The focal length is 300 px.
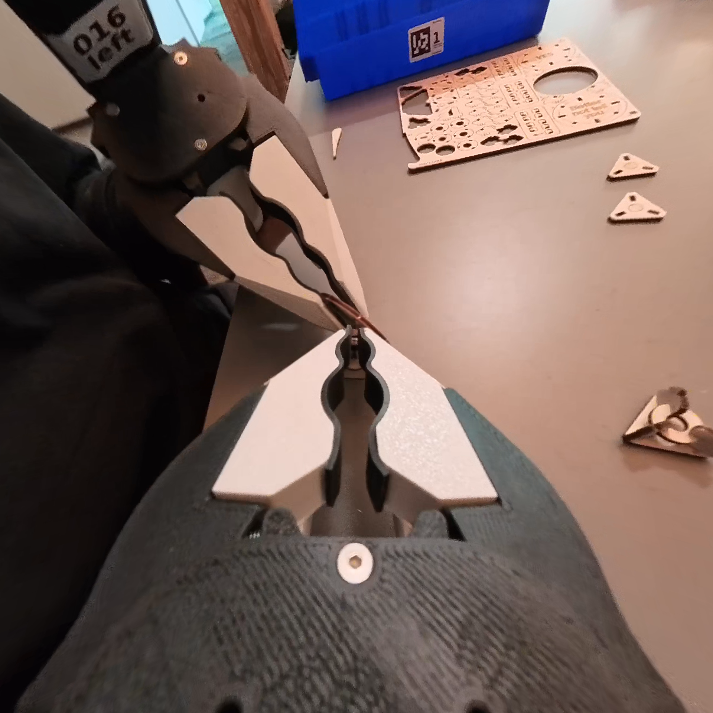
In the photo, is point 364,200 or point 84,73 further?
point 364,200

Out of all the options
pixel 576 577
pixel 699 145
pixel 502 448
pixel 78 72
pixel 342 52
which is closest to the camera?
pixel 576 577

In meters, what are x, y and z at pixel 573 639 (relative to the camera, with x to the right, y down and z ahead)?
(0.030, 0.040, 0.042)

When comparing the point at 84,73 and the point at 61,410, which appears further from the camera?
the point at 61,410

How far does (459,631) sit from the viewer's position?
4.3 cm

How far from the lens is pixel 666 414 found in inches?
5.19

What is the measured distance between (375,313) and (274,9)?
2500 mm

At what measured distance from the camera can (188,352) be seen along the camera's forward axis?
234 mm

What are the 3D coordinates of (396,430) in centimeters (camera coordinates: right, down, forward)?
(1.1, 2.0, 8.0)

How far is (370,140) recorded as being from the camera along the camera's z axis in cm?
32.7

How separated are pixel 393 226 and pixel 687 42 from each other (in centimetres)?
33.4

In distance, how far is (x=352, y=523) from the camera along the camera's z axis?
0.491 ft

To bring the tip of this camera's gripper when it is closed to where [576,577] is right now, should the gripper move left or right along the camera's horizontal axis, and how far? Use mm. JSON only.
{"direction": "right", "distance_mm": 38}

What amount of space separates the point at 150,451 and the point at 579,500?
238 millimetres

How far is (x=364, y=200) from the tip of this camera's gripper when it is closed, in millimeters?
181

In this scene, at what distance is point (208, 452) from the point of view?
7.3cm

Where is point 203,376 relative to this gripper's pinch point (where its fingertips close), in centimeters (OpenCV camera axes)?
(-11.7, 3.0, 7.5)

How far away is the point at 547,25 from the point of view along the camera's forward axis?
0.362m

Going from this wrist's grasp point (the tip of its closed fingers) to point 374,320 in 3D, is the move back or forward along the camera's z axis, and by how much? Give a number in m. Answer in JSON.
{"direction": "forward", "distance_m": 0.056}

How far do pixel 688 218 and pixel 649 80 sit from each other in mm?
181

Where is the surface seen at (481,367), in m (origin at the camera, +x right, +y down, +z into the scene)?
(0.073, 0.006, 0.174)

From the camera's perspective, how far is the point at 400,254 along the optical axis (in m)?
0.234

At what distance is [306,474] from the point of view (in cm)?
6.8

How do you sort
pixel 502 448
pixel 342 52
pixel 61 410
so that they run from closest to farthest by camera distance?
pixel 502 448 → pixel 61 410 → pixel 342 52

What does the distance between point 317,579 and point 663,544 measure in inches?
6.01

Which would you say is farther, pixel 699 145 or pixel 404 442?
pixel 699 145

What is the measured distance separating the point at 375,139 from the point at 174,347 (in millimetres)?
295
